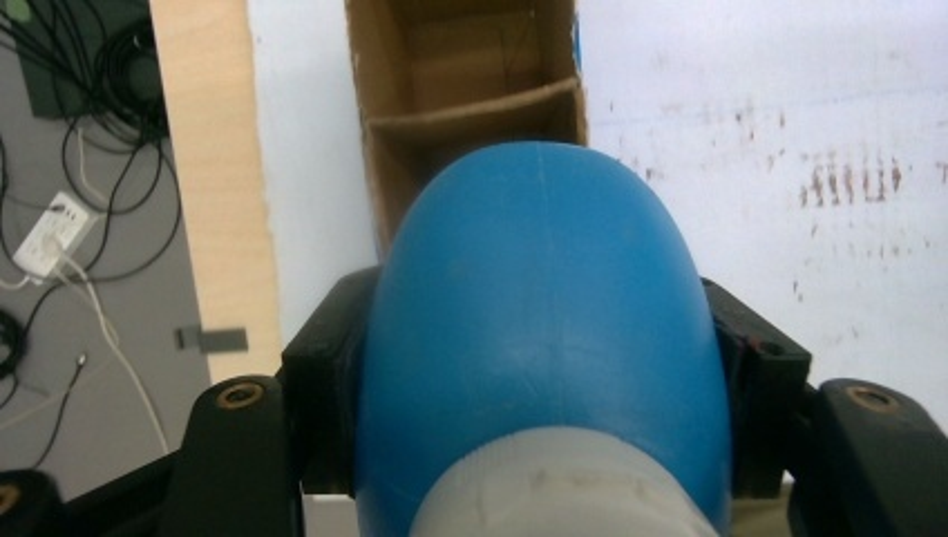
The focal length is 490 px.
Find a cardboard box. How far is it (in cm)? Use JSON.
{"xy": [466, 70], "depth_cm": 36.7}
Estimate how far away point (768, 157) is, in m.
0.363
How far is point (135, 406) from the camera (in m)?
1.189
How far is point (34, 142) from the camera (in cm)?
110.8
